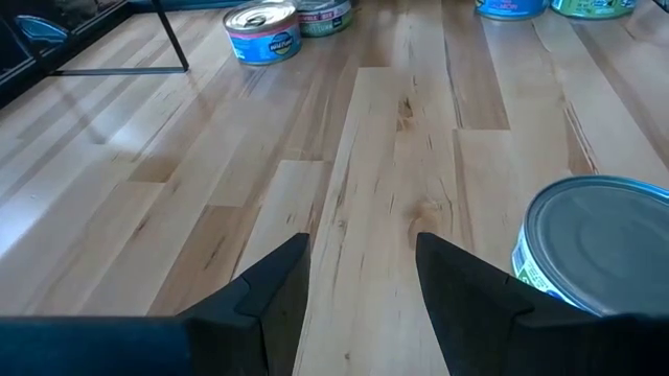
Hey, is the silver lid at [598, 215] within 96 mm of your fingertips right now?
no
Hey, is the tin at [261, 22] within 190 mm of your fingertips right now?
no
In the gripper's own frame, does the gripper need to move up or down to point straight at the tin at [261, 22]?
up
